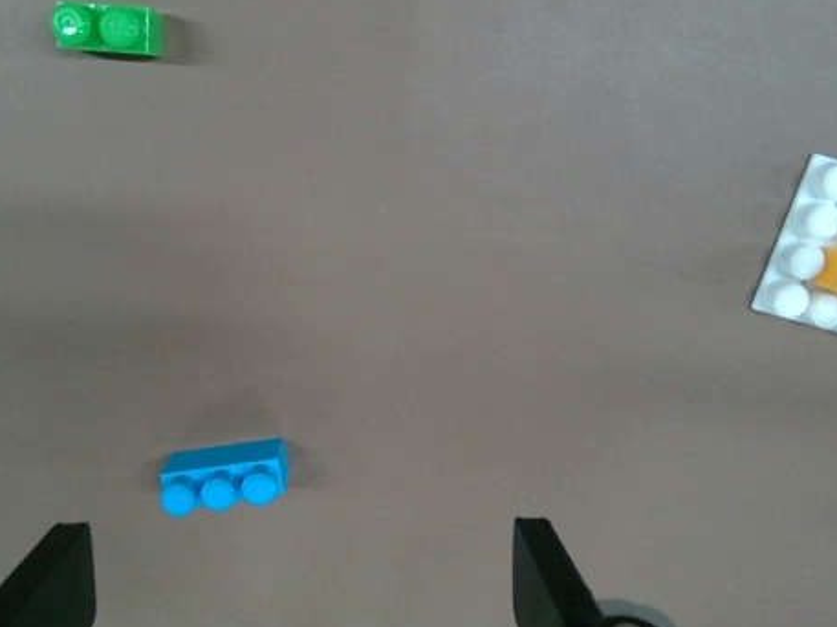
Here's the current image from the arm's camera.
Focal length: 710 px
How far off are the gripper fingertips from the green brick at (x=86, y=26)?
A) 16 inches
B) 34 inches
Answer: A
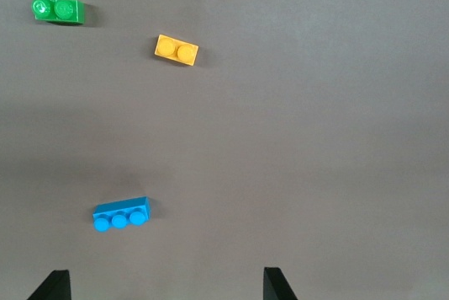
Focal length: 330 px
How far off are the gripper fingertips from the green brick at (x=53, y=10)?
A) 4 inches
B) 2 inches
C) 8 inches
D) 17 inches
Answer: D
